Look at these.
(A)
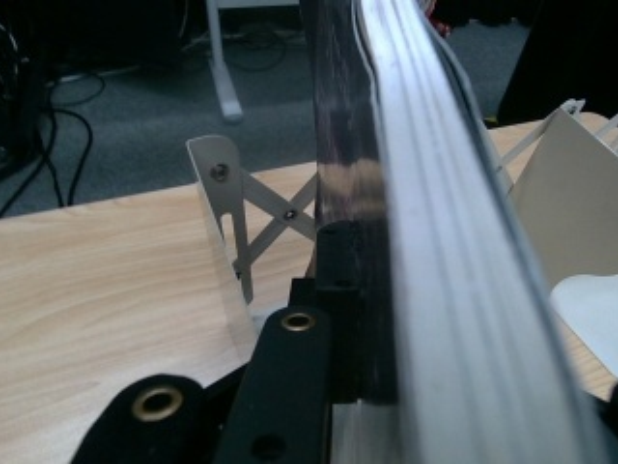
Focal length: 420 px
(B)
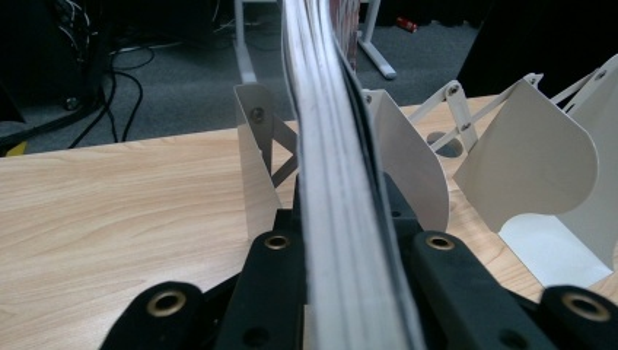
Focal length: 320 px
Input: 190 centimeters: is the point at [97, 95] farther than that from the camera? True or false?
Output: False
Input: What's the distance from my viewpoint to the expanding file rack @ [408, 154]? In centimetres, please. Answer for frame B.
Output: Roughly 20 centimeters
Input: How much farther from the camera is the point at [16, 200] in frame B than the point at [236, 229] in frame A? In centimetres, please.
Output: 5 centimeters
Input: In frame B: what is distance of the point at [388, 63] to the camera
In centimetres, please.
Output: Roughly 183 centimeters
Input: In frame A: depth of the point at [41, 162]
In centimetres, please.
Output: Roughly 133 centimeters
